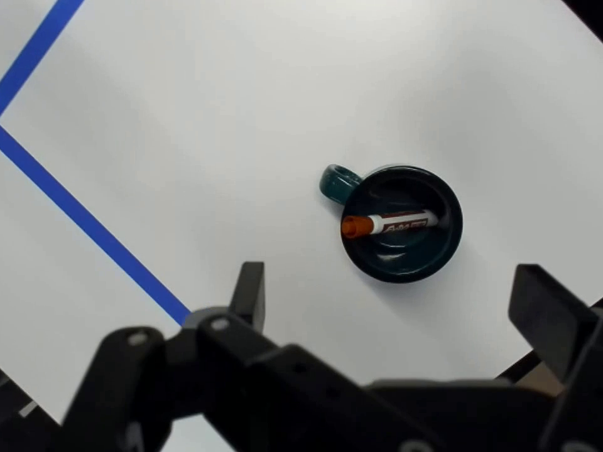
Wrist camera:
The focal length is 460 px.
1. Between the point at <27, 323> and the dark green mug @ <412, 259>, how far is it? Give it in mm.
Just about 489 millimetres.
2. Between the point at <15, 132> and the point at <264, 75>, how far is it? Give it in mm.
Just about 307 millimetres.
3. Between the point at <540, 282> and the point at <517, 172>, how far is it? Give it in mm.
Just about 354 millimetres.
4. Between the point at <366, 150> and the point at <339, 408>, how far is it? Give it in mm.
Just about 419 millimetres.
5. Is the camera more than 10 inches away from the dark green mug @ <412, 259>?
Yep.
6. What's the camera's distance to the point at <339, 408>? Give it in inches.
It's roughly 3 inches from the lens.
